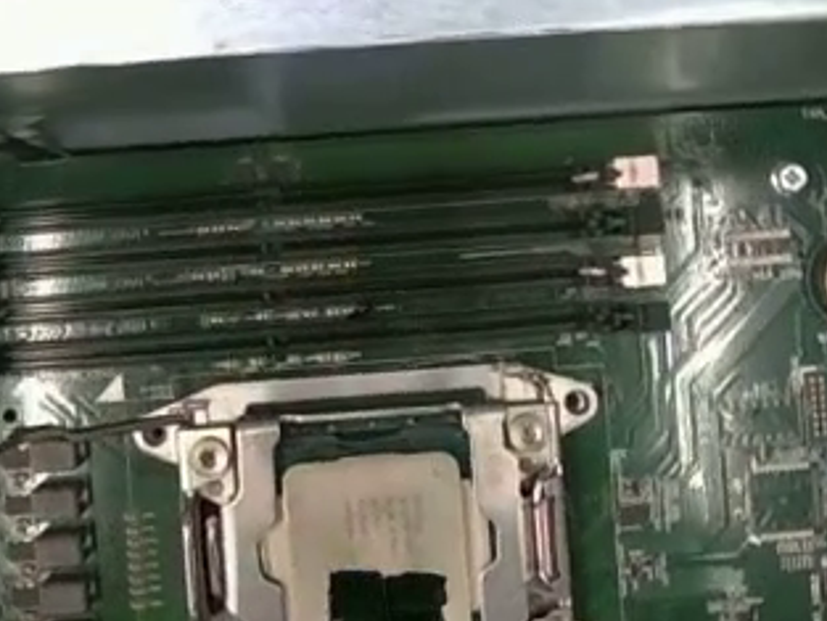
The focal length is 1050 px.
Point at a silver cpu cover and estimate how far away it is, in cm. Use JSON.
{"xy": [466, 508], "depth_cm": 22.6}
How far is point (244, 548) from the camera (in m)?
0.224
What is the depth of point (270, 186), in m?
0.233
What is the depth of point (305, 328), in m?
0.232
